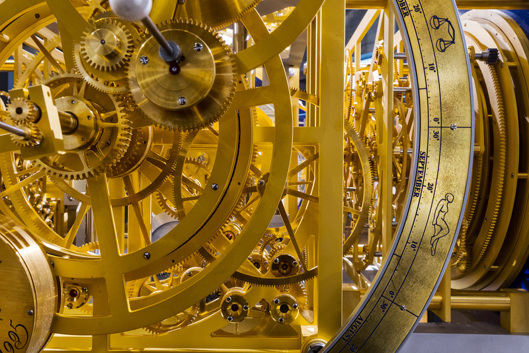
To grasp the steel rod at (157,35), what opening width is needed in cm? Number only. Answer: 0.6
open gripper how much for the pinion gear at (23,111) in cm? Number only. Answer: 2.5
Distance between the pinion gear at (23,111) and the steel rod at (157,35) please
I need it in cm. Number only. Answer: 12.1
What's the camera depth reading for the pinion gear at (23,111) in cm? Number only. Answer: 41.5
